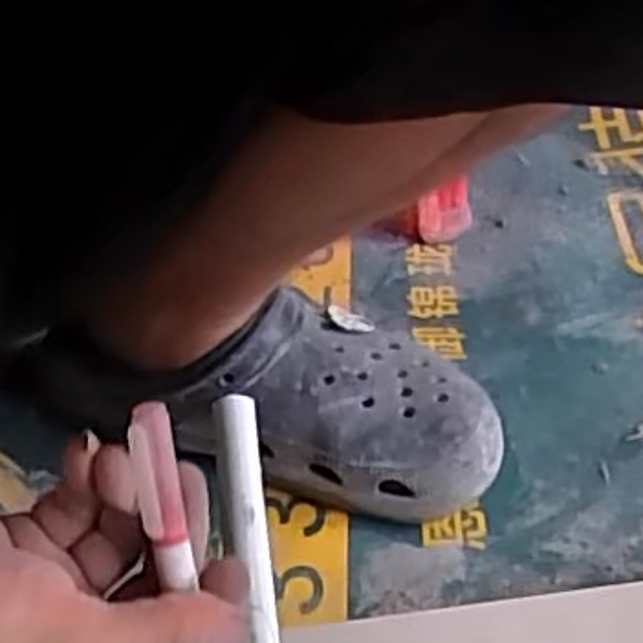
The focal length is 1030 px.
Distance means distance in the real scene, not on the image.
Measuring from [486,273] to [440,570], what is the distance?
24.4cm

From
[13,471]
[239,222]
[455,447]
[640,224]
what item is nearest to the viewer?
[239,222]

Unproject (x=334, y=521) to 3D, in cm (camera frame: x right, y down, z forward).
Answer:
(0.7, 10.5, 54.1)

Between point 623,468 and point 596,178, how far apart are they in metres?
0.29

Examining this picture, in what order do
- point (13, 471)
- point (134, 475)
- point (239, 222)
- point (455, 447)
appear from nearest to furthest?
1. point (134, 475)
2. point (239, 222)
3. point (455, 447)
4. point (13, 471)

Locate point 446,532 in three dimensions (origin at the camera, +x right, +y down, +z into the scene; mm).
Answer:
(65, 110, 534)

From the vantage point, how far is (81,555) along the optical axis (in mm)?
346

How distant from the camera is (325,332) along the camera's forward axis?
561 millimetres

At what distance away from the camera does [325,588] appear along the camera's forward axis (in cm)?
50.9

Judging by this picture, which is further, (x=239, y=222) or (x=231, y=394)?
(x=231, y=394)

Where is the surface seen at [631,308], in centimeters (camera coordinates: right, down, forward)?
(20.1, -0.8, 66.2)

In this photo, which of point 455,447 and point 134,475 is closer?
point 134,475

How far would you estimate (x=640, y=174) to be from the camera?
30.87 inches

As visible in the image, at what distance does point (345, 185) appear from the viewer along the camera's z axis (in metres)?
0.38

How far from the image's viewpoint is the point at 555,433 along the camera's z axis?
0.58 m

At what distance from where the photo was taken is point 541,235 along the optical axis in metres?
0.73

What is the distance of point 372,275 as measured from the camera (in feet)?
2.29

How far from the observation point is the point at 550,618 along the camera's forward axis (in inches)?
17.07

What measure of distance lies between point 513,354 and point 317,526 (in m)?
0.17

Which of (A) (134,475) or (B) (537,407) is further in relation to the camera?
(B) (537,407)

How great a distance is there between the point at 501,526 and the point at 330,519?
0.292 feet

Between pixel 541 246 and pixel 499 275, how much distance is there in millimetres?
47

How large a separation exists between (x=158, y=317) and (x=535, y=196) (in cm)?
35.2
